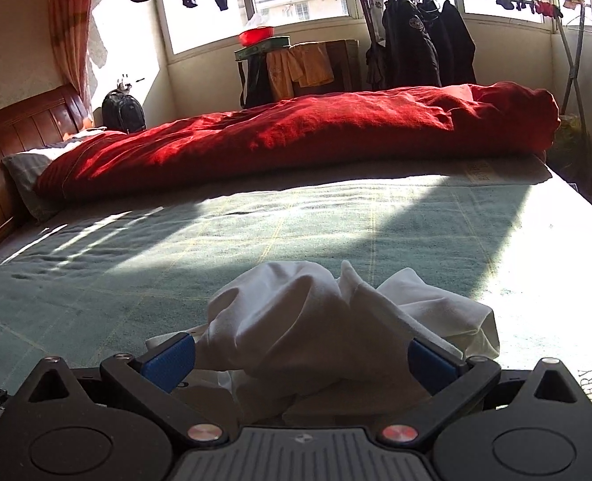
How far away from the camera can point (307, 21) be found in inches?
83.09

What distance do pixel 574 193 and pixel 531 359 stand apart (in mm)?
526

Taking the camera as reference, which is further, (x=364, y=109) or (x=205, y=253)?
(x=364, y=109)

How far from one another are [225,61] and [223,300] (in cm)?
262.7

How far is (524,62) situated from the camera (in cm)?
179.1

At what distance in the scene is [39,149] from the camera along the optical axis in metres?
1.166

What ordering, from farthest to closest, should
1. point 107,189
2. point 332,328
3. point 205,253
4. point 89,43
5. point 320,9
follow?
point 320,9
point 89,43
point 107,189
point 205,253
point 332,328

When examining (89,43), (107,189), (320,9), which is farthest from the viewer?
(320,9)

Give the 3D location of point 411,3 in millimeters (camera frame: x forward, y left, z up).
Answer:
(1235, -546, 1161)

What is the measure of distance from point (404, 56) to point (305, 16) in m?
1.242

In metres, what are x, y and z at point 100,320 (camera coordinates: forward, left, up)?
(0.425, 0.295, -0.115)

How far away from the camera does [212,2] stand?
2.128m

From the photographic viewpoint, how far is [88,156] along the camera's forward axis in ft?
3.522

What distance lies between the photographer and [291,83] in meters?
1.768

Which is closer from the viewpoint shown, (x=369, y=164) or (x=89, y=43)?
(x=369, y=164)

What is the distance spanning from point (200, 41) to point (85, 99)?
1.221 m

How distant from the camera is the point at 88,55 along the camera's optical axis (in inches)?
57.74

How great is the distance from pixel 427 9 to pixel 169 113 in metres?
2.127

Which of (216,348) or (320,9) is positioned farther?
(320,9)

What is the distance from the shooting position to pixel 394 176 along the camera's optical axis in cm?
67.5

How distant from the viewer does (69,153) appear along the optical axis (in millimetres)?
1173

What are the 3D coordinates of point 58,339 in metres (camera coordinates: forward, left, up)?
(0.399, 0.369, -0.145)

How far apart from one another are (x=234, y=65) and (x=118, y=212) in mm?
1974
